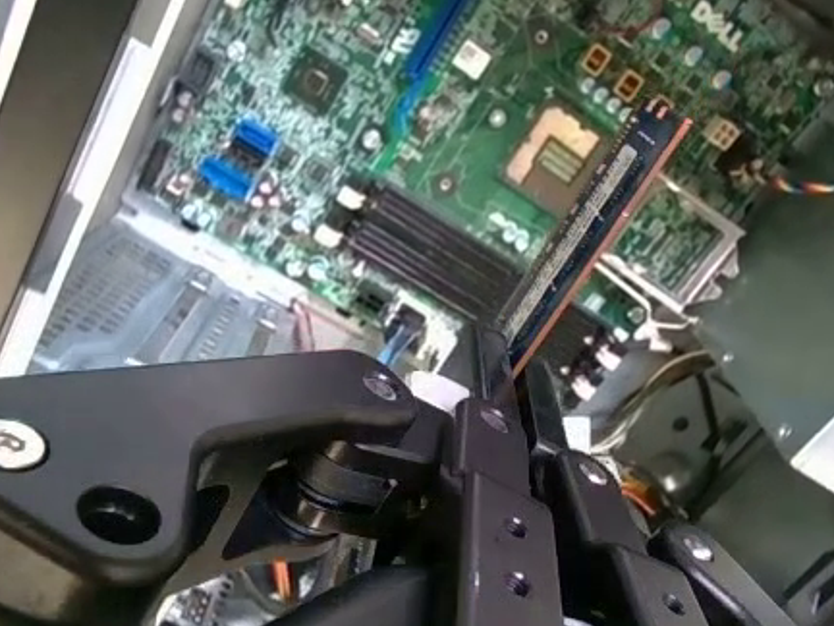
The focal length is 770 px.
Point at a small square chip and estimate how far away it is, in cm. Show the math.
Pixel: (315, 82)
Edge pixels: (292, 68), (337, 95)
Size in the image = √((337 - 292)² + (95 - 68)²) = 52 px
True size ≈ 2.2 cm
Distance from the camera = focal length · true size / size in the image = 770 · 2.2 / 52 = 32.6 cm
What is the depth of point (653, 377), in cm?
41.1
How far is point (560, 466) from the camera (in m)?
0.122
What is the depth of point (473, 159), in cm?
35.3
